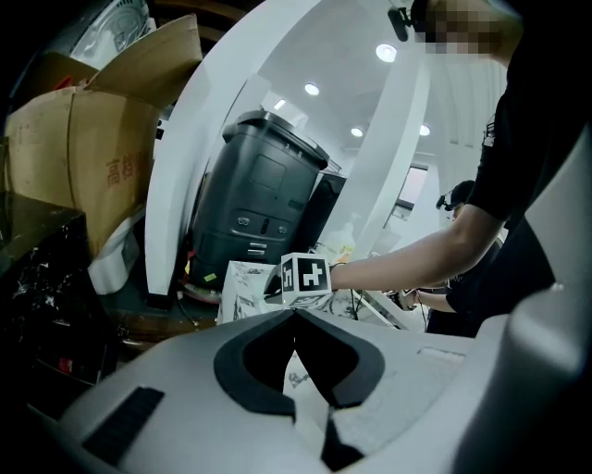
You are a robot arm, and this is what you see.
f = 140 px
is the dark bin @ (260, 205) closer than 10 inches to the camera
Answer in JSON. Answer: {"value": false}
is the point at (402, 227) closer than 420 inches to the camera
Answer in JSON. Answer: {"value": true}
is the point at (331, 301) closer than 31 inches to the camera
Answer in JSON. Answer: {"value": true}
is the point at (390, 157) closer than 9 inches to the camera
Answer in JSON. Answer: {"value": false}
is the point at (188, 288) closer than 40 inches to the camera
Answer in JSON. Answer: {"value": true}
